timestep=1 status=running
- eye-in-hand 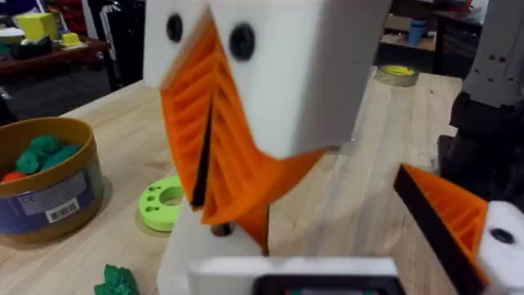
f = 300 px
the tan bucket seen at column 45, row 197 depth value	12.1 inches
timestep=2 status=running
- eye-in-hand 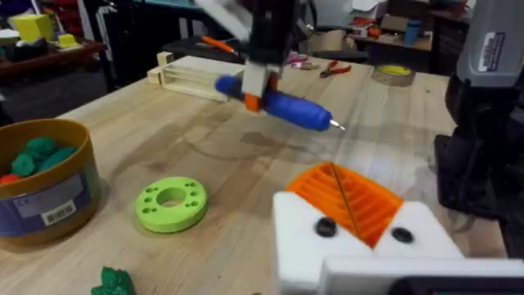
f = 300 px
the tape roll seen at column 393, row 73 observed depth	30.8 inches
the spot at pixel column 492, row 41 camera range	13.2 inches
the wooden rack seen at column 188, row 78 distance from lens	28.1 inches
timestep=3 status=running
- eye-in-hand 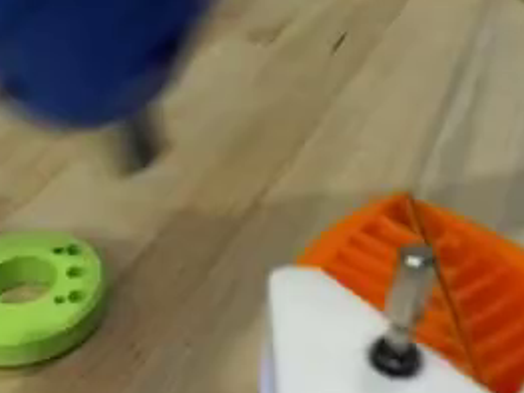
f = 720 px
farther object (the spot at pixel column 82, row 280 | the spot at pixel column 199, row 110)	the spot at pixel column 199, row 110
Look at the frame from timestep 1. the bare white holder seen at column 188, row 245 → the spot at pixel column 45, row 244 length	12.2 inches
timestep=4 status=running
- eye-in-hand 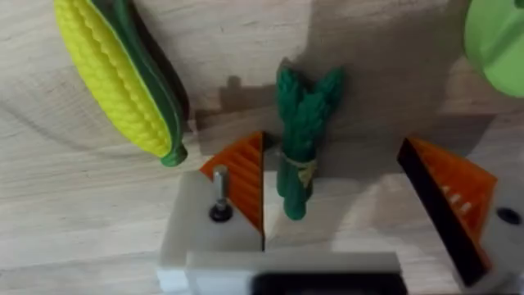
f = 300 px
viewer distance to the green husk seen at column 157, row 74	5.7 inches
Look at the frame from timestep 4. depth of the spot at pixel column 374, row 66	6.4 inches
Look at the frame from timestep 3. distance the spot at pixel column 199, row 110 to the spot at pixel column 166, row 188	4.3 inches
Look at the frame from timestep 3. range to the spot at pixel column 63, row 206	18.4 inches
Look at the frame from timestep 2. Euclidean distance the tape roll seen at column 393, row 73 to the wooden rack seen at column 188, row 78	20.7 inches
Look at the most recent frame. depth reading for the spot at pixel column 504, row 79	5.7 inches
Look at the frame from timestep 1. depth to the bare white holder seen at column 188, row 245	5.1 inches
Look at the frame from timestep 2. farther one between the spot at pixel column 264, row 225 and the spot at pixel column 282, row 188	the spot at pixel column 282, row 188
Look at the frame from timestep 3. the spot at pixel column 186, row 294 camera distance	16.0 inches
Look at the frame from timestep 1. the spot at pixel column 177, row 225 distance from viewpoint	5.6 inches
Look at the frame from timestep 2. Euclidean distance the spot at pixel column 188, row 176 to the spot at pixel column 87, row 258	6.6 inches
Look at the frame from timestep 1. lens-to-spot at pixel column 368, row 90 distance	29.4 inches
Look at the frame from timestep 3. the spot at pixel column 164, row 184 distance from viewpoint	19.4 inches
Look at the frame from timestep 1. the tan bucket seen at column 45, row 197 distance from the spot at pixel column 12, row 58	51.0 inches
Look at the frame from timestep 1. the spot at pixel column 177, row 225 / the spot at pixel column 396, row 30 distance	84.3 inches
